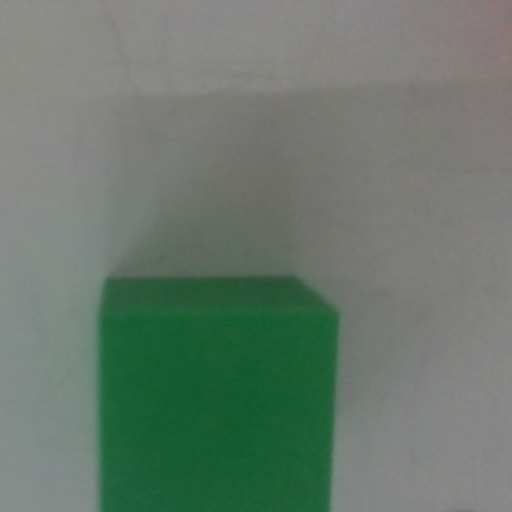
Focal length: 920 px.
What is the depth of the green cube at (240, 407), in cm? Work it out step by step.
Physical span ~ 4.8 cm
Edge pixels: (98, 407), (334, 407)
Apparent span = 334 - 98 = 236 px
Distance = focal length * physical span / apparent span = 920 * 4.8 / 236 = 18.7 cm
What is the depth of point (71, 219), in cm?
22.8
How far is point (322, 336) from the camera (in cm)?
18.4
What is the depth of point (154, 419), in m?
0.186
